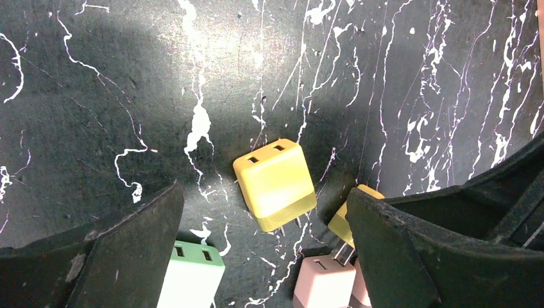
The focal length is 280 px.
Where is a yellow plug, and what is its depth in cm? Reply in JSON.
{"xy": [272, 173], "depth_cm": 16.1}
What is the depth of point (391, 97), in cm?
21.3
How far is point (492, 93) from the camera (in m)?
0.262
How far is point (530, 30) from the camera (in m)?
0.256
